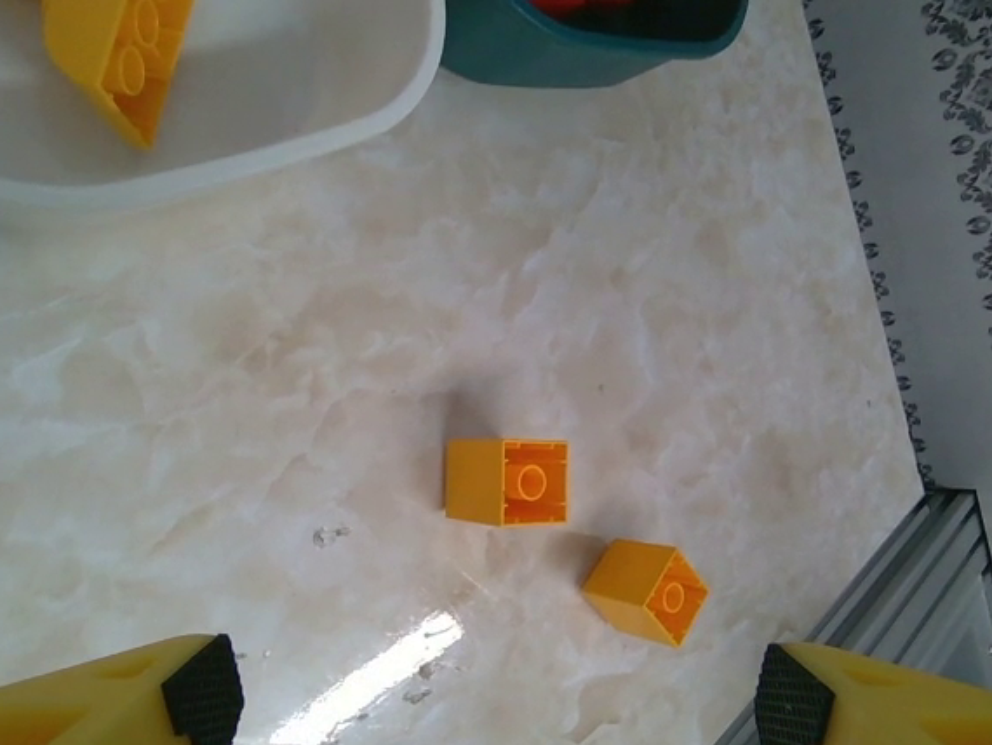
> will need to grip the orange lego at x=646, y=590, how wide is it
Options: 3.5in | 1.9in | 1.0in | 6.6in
1.9in
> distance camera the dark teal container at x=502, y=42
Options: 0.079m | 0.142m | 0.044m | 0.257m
0.257m
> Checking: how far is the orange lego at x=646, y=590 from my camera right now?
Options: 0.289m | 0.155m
0.289m
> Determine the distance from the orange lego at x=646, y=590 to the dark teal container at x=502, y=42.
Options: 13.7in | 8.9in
8.9in
